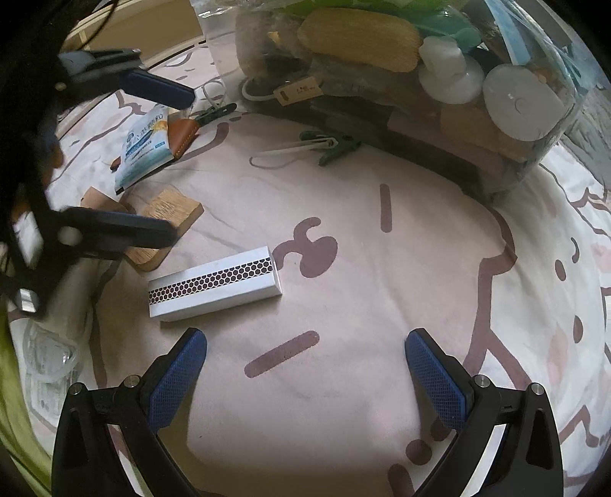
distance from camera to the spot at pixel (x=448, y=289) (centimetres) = 11.0
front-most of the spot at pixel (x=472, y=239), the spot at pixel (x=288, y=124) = spot at pixel (x=472, y=239)
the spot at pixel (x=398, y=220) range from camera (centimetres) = 13.3
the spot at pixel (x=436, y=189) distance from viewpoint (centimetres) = 14.9
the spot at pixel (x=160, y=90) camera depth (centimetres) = 9.9
